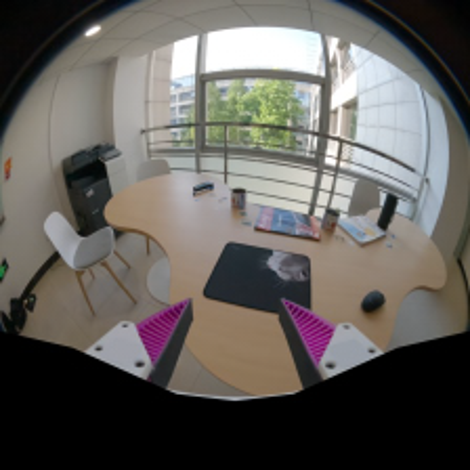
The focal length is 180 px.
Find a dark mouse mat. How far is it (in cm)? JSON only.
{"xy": [259, 271], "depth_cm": 54.9}
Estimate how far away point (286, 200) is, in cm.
214.5
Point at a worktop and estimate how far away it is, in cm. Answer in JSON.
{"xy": [200, 221], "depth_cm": 78.2}
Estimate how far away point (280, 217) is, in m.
0.818
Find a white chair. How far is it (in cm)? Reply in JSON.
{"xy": [84, 248], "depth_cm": 99.9}
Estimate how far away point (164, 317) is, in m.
0.115
